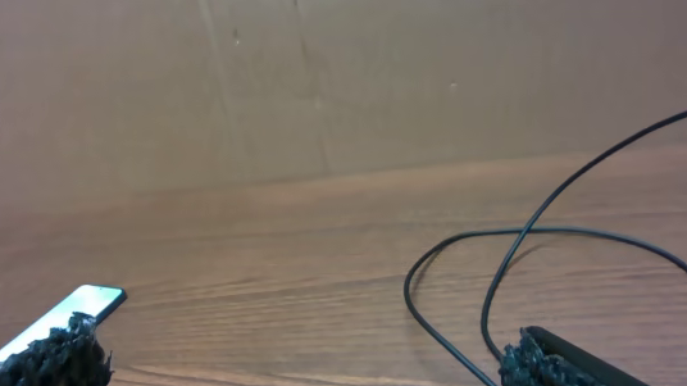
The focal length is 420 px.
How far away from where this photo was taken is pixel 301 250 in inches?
18.64

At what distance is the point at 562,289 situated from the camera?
0.35 m

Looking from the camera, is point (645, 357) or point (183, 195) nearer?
point (645, 357)

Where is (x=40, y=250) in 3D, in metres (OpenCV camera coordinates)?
(-0.462, 0.088, 0.598)

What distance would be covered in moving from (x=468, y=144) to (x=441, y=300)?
299 millimetres

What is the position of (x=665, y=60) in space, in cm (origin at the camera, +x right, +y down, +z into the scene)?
(38.1, -15.6, 51.5)

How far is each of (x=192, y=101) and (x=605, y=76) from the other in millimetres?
571

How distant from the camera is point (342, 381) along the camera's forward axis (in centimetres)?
30.6

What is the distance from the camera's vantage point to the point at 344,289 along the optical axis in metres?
0.40

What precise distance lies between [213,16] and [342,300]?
443 mm

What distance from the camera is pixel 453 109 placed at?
0.58m

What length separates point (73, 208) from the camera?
0.74 m

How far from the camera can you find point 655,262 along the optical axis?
1.185 ft

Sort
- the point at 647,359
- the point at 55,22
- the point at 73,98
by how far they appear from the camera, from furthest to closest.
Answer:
the point at 73,98
the point at 55,22
the point at 647,359

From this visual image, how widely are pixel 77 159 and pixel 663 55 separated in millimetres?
896

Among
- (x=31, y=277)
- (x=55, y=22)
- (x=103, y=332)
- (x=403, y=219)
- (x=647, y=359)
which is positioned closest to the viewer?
(x=647, y=359)

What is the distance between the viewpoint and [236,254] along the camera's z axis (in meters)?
0.49

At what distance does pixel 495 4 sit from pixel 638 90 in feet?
0.68

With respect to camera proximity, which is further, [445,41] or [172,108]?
[172,108]

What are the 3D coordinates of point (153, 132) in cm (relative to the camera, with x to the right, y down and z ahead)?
(-32.0, -10.1, 67.7)

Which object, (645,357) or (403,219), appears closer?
(645,357)

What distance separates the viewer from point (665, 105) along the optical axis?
1.757ft

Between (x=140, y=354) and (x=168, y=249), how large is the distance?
0.19m
